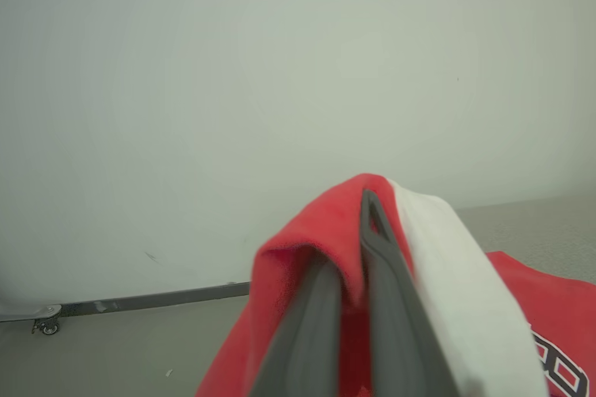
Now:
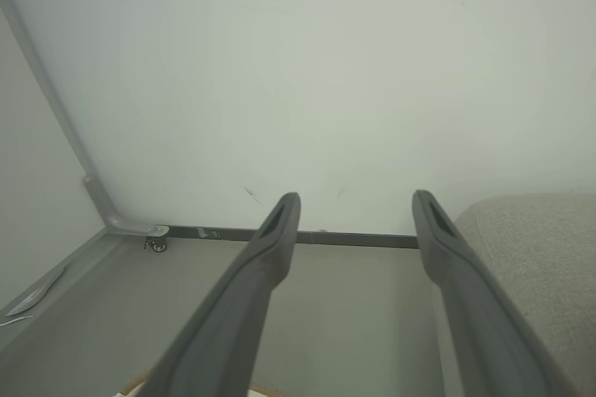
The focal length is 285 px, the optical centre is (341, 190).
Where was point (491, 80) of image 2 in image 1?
[350, 136]
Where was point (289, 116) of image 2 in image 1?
[184, 178]
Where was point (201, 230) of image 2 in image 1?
[98, 303]
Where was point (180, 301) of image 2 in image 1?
[75, 384]
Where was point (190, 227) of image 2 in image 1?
[86, 302]
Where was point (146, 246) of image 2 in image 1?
[35, 330]
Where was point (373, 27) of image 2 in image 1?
[249, 101]
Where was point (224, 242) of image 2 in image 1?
[126, 313]
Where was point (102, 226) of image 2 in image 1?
out of view
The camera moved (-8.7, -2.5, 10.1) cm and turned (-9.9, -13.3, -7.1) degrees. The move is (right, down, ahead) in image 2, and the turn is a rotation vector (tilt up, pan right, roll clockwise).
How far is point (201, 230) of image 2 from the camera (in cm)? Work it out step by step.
In image 1: (98, 303)
Lens distortion: too large to triangulate
Depth by eye ≈ 89.3 cm
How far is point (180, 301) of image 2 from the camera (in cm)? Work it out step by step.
In image 1: (75, 384)
Lens distortion: too large to triangulate
Depth by eye ≈ 70.6 cm
